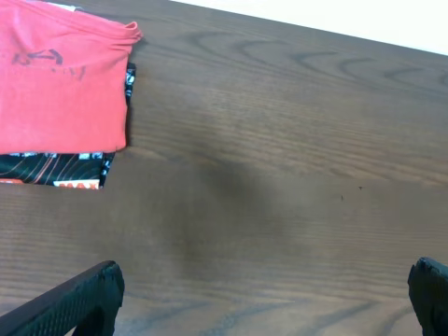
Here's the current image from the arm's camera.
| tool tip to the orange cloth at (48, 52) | 44.0 cm. |
